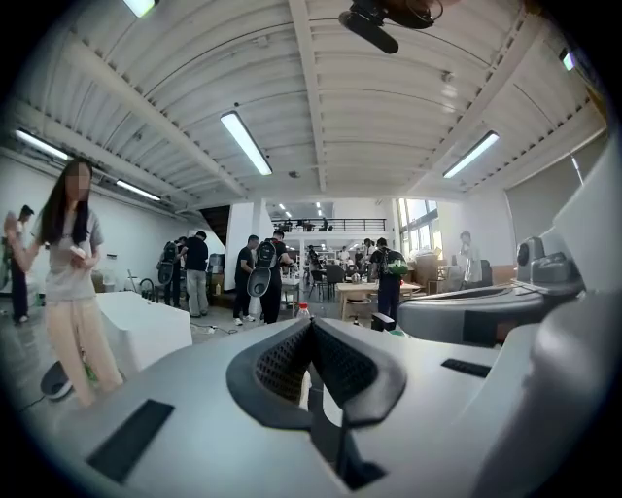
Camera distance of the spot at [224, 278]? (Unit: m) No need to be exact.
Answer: Approx. 3.6 m
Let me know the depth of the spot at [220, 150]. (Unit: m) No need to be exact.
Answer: Approx. 2.0 m
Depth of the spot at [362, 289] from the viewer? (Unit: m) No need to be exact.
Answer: Approx. 2.4 m
